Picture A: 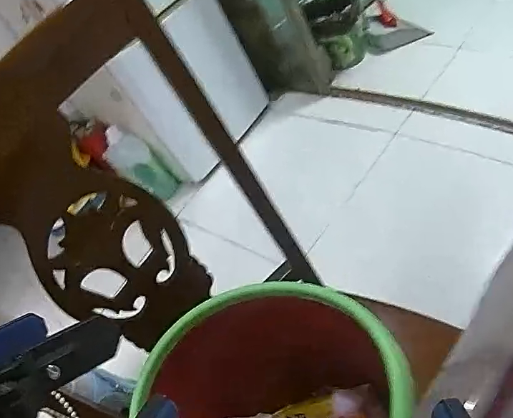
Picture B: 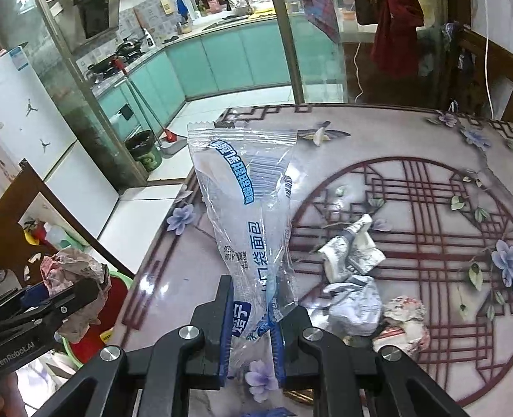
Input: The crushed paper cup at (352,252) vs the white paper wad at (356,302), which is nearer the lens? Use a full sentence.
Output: Of the crushed paper cup at (352,252) and the white paper wad at (356,302), nearest the camera position is the white paper wad.
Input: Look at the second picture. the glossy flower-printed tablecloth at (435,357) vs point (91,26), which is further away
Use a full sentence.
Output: From the camera's viewpoint, the farther of the glossy flower-printed tablecloth at (435,357) and point (91,26) is point (91,26).
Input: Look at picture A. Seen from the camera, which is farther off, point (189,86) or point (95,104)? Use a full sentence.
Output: Of point (189,86) and point (95,104), the one farther from the camera is point (95,104).
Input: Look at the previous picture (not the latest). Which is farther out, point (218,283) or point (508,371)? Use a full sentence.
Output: Out of point (218,283) and point (508,371), the one further from the camera is point (218,283).
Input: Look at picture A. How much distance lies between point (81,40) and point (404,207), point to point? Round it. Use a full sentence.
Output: Going straight from point (81,40) to point (404,207) covers 1.01 meters.
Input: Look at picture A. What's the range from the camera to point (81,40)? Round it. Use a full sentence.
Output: The z-distance from the camera to point (81,40) is 0.39 meters.
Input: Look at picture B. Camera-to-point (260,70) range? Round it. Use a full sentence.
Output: Judging by eye, point (260,70) is 2.34 meters from the camera.
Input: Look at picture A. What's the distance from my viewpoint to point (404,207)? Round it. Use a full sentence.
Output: The distance from the camera to point (404,207) is 1.20 meters.
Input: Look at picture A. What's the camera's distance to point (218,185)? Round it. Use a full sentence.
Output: The depth of point (218,185) is 1.60 meters.
